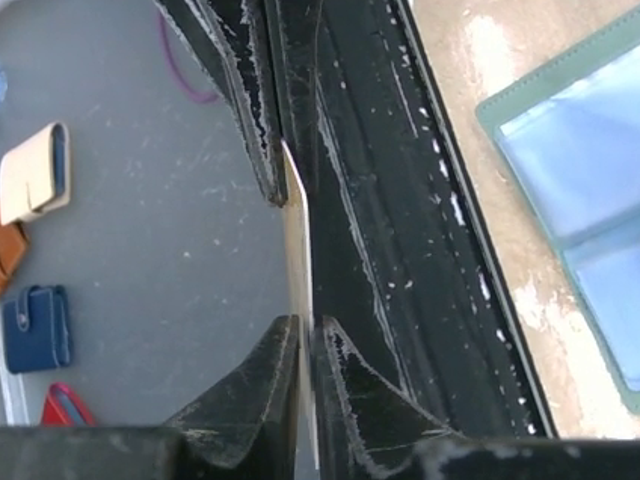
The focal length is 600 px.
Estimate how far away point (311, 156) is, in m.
0.14
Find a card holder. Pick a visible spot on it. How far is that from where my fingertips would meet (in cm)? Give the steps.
Where the fingertips would meet: at (303, 326), depth ≈ 14.9 cm
Card holder: at (36, 337), depth ≈ 55.4 cm
Ahead = object depth - fingertip depth = 55.4 - 14.9 = 40.5 cm
Right of the fingertips ≈ -25.4 cm
Down from the fingertips ≈ 5.9 cm
Total distance = √(ahead² + right² + down²) = √(40.5² + (-25.4)² + 5.9²) = 48.2 cm
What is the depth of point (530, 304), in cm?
29.2
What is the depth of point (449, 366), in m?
0.32
